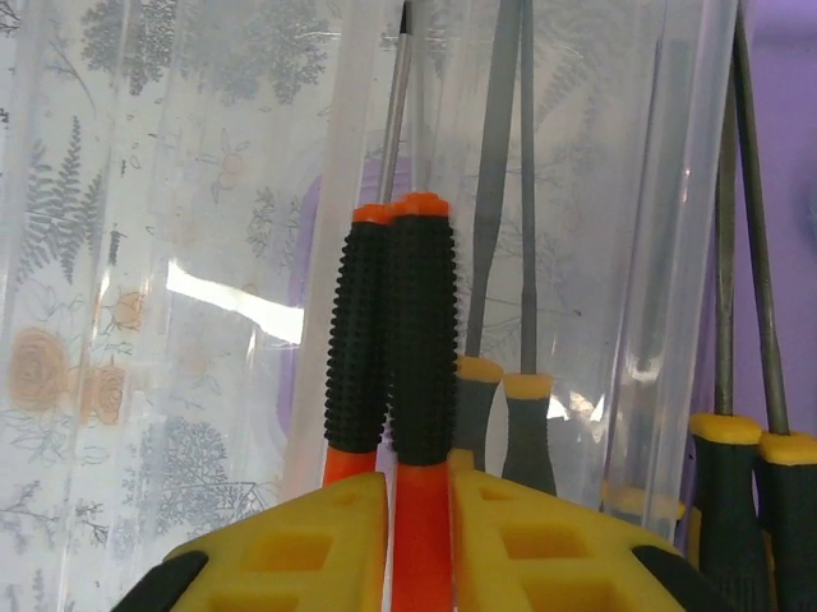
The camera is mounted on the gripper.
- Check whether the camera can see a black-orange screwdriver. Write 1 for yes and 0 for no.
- 1
